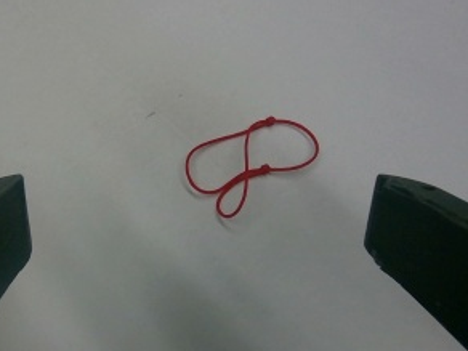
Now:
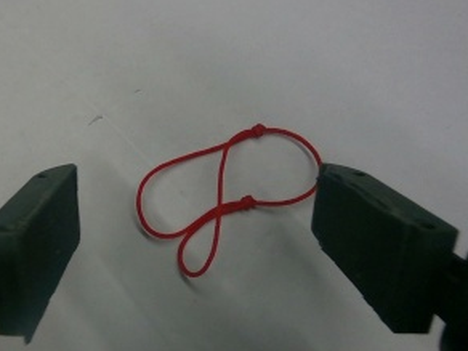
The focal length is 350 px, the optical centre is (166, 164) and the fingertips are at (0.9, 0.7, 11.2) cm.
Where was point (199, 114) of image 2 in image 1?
[226, 110]
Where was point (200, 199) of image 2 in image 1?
[230, 168]
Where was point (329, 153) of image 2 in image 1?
[323, 136]
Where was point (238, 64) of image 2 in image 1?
[253, 77]
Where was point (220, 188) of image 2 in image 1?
[246, 159]
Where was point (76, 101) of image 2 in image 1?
[135, 102]
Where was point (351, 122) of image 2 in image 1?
[337, 116]
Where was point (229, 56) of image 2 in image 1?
[247, 72]
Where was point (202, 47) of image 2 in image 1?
[226, 65]
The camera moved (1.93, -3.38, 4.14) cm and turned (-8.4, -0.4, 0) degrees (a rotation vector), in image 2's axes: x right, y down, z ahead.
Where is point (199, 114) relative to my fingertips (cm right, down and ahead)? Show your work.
Match in image 1: (226, 110)
Lens distortion: small
Without the rotation = (226, 110) rotated by (8.4, 0.4, 0) degrees = (231, 56)
Shift in y = 56 - 114 = -58 px
Pixels from centre = 56 - 164 = -108 px
Depth = (focal length * move down - pixels from centre * move ahead) / shift = (350 * (-3.38) - (-108) * 4.14) / (-58) = (-1183 - (-447.12)) / (-58) = -735.88 / (-58) = 12.7 cm
Right of the camera = (x - centre x) * depth / focal length = (199 - 166) * 12.7 / 350 = 1.2 cm
Down from the camera = (y - centre y) * depth / focal length = (114 - 164) * 12.7 / 350 = -1.8 cm
Offset = (right, down, depth) - fingertips = (1.2, -1.8, 12.7) - (0.9, 0.7, 11.2) = (0.3, -2.5, 1.5) cm
Between the fingers? no
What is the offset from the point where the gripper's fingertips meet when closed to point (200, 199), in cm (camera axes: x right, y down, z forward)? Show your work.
Match in image 1: (230, 168)
Lens distortion: small
Without the rotation = (230, 168) rotated by (8.4, 0.4, 0) degrees = (233, 116)
Shift in y = 116 - 199 = -83 px
Pixels from centre = 116 - 164 = -48 px
Depth = (focal length * move down - pixels from centre * move ahead) / shift = (350 * (-3.38) - (-48) * 4.14) / (-83) = (-1183 - (-198.72)) / (-83) = -984.28 / (-83) = 11.9 cm
Right of the camera = (x - centre x) * depth / focal length = (200 - 166) * 11.9 / 350 = 1.2 cm
Down from the camera = (y - centre y) * depth / focal length = (199 - 164) * 11.9 / 350 = 1.2 cm
Offset = (right, down, depth) - fingertips = (1.2, 1.2, 11.9) - (0.9, 0.7, 11.2) = (0.3, 0.5, 0.7) cm
Between the fingers? yes
